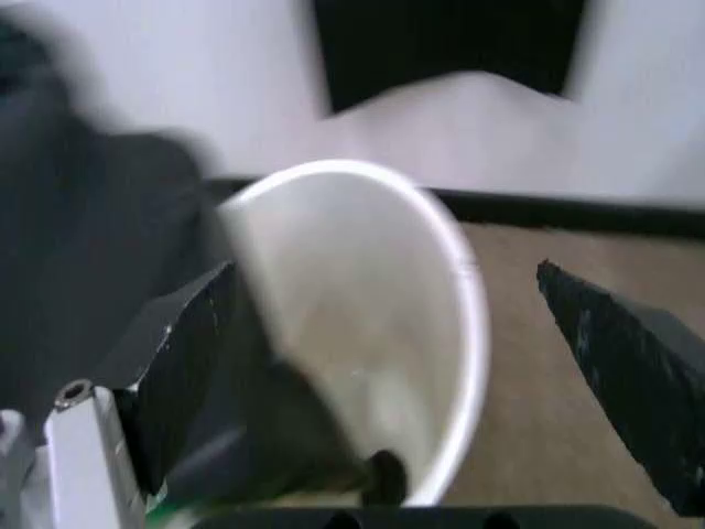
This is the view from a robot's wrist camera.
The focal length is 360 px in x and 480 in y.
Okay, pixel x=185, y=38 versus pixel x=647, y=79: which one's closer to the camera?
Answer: pixel x=647, y=79
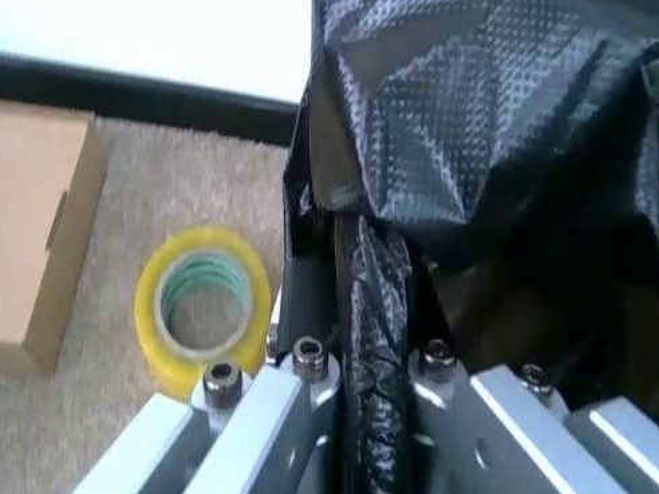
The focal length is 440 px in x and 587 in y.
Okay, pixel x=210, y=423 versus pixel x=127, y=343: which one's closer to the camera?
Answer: pixel x=210, y=423
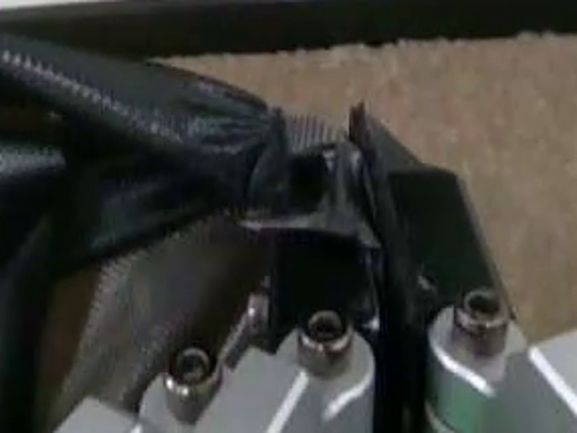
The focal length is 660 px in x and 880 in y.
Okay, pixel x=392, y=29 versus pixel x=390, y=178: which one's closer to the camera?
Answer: pixel x=390, y=178
